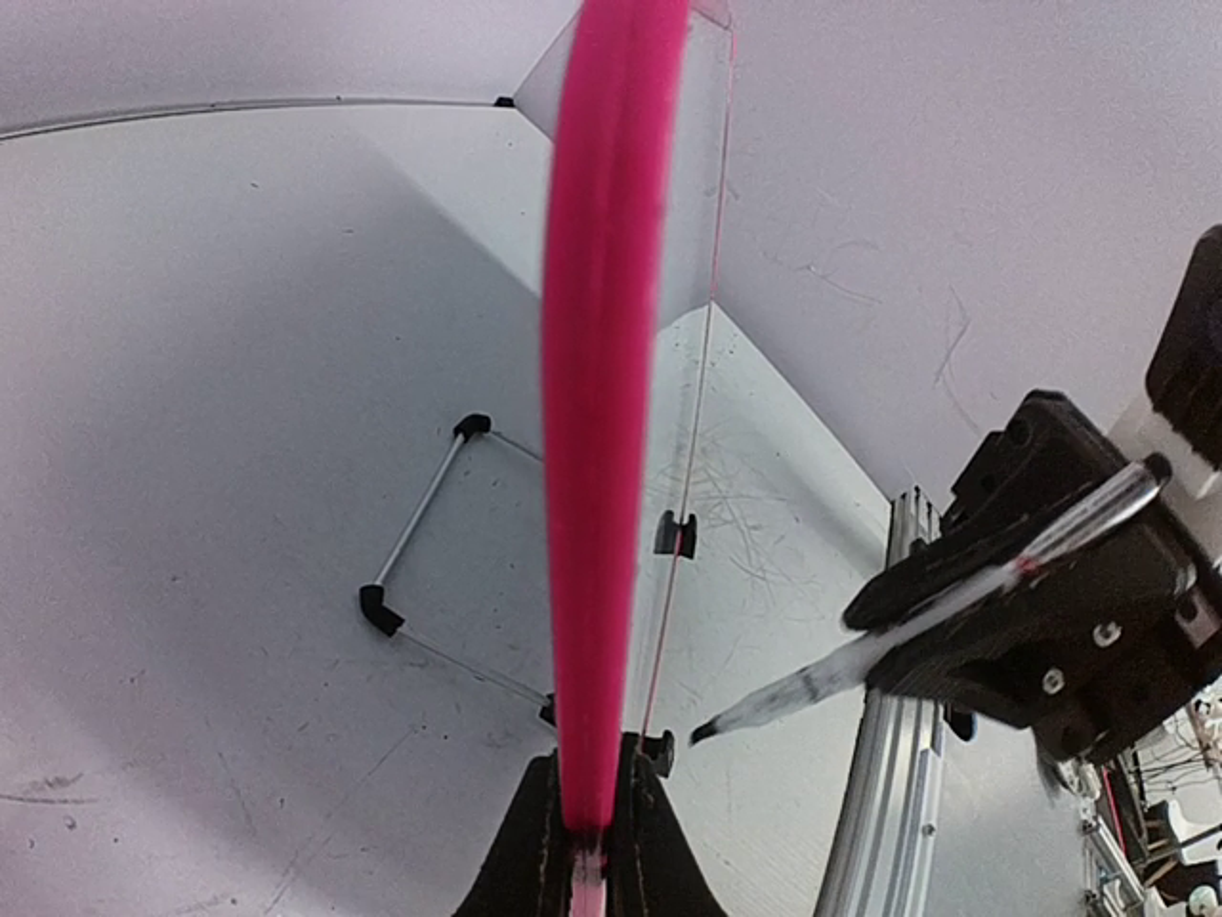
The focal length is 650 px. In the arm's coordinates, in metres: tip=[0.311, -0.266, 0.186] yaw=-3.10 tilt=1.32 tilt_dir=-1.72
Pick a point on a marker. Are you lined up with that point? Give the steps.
Marker: at (860, 660)
Where the gripper would land if it went straight down: (317, 868)
Gap right in the picture ≈ 0.054 m
Gap up in the picture ≈ 0.026 m
Picture right, in the arm's axes = (cos(yaw), sin(yaw)) = (cos(-3.10), sin(-3.10)) = (-0.999, -0.042)
Picture up, in the arm's axes = (-sin(yaw), cos(yaw)) = (0.042, -0.999)
Move = gap right × picture right + gap up × picture up = 0.054 × (-0.999, -0.042) + 0.026 × (0.042, -0.999) = (-0.053, -0.028) m
Goal = tip + move = (0.311, -0.266) + (-0.053, -0.028) = (0.258, -0.294) m
Length of the move = √((-0.053)² + (-0.028)²) = 0.060 m
Lined up (within 0.02 m)? 0.060 ≥ 0.02, so no
